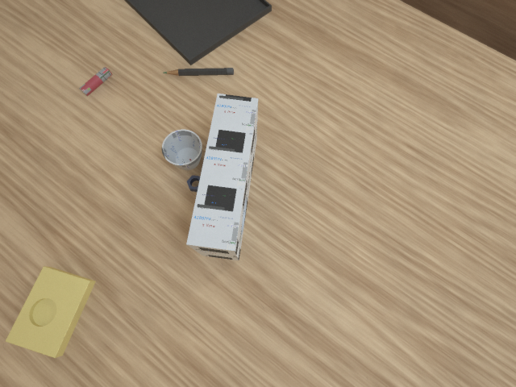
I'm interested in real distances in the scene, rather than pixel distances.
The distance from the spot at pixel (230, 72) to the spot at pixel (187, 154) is 15 centimeters.
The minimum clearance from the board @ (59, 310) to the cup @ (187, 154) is 17 centimeters.
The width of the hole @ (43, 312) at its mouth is 3 centimeters.
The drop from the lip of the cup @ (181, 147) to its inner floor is 3 centimeters.
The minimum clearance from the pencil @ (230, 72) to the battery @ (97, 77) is 8 centimeters.
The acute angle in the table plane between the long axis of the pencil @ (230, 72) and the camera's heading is 83 deg.
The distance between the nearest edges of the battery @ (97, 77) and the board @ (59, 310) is 24 centimeters.
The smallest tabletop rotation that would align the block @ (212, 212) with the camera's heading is 3 deg.
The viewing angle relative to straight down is 18 deg.
